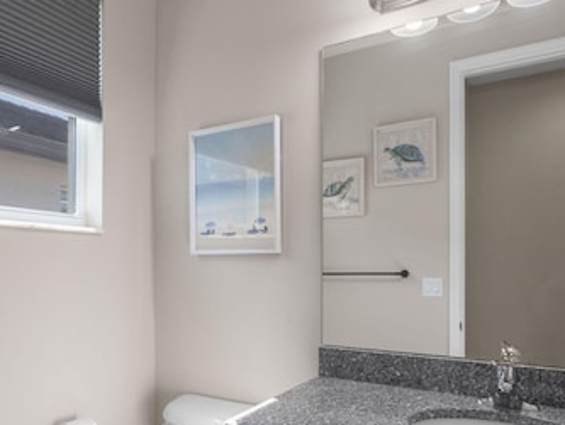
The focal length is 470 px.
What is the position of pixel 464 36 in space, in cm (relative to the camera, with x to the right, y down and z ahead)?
(52, -50, 150)

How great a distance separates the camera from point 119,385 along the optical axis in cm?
171

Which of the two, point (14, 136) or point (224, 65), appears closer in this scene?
point (14, 136)

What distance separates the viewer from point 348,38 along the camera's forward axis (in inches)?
65.5

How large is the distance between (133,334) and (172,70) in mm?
1111

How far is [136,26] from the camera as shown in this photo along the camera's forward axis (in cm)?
199

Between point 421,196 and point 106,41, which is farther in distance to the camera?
point 106,41

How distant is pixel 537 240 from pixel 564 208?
0.11 meters

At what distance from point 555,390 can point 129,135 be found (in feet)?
5.52

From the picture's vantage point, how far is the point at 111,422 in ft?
5.43

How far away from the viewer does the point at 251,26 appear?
6.05 feet

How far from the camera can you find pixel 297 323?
1.63m

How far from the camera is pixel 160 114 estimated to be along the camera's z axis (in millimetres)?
2020

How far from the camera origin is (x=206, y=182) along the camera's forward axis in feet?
6.06

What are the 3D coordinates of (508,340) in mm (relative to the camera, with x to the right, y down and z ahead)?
(634, 372, 1350)

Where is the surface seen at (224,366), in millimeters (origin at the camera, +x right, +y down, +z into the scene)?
(-230, 605, 1743)

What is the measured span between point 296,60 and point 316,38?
97mm

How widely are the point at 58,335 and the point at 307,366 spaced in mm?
878

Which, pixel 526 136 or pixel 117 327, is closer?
pixel 526 136

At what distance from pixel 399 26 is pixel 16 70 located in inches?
48.5

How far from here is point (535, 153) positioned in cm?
141
